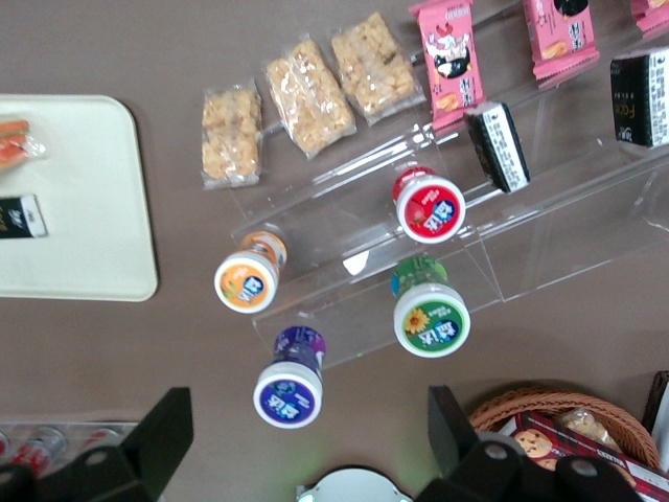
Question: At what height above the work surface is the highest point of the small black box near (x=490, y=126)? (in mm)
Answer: 143 mm

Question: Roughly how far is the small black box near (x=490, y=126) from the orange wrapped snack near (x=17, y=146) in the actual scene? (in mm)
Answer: 542 mm

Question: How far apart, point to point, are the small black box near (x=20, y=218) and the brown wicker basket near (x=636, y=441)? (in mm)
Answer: 857 mm

